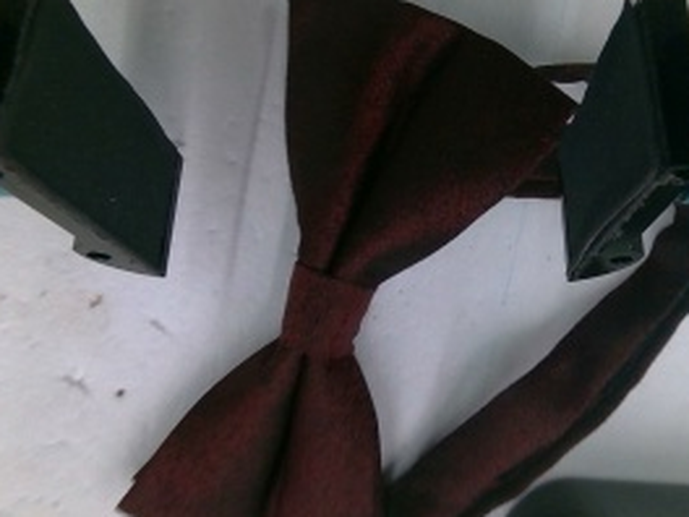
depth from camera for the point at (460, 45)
10.9 cm
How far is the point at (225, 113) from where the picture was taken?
12.4 cm
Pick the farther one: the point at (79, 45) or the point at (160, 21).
the point at (160, 21)
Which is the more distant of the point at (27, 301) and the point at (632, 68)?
the point at (27, 301)
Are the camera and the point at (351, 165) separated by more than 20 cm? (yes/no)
no
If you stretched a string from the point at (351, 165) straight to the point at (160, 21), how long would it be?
4.9 cm
